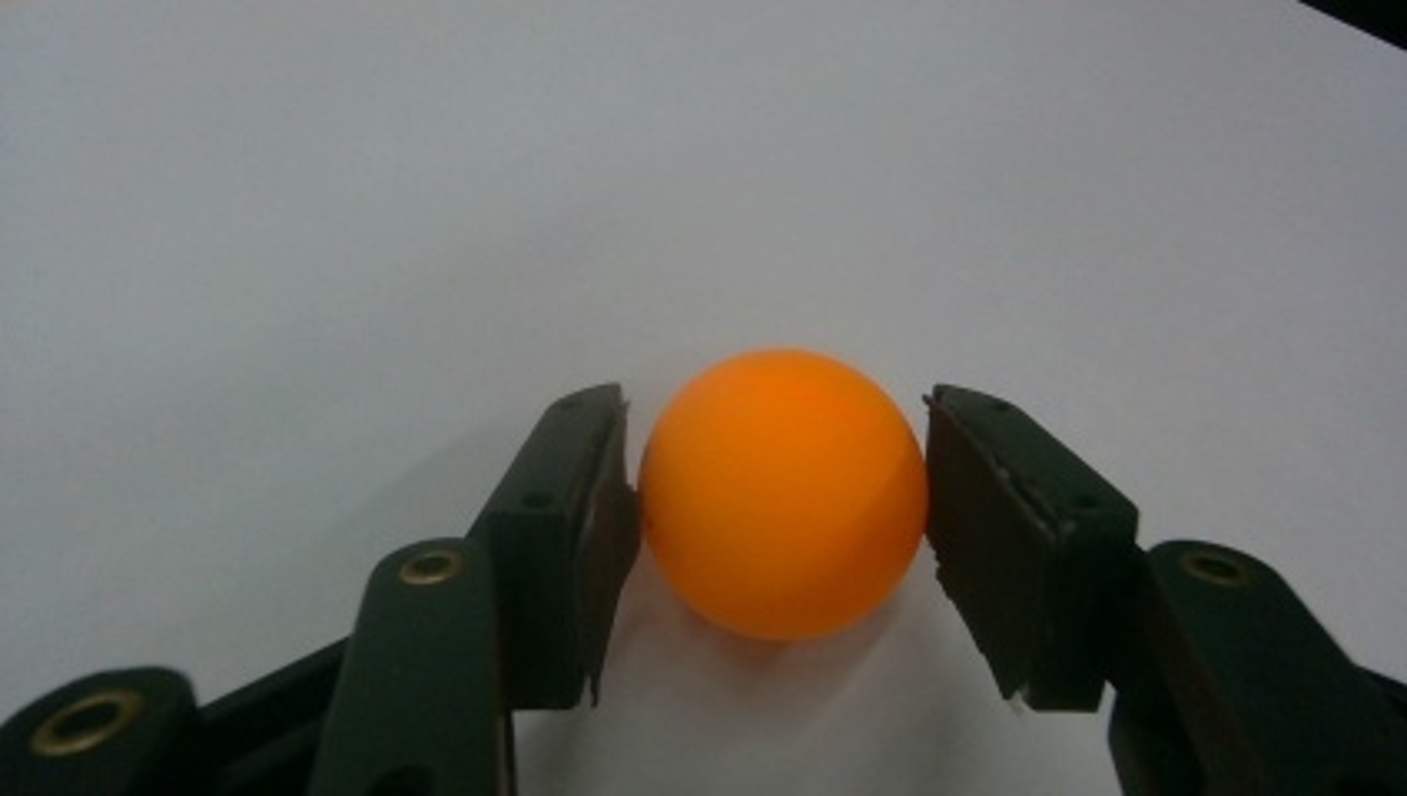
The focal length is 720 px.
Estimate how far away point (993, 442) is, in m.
0.079
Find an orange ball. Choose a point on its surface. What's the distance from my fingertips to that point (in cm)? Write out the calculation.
Where the fingertips would meet: pixel (765, 446), depth ~ 11.4 cm
Orange ball: pixel (784, 482), depth ~ 7.8 cm
Forward = object depth - fingertip depth = 7.8 - 11.4 = -3.6 cm
Right of the fingertips ~ -0.1 cm
Down from the fingertips ~ 0.2 cm
Distance = sqrt(forward**2 + right**2 + down**2) = sqrt((-3.6)**2 + (-0.1)**2 + 0.2**2) = 3.6 cm
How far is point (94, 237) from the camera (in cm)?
13.3
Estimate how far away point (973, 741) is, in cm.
10.6
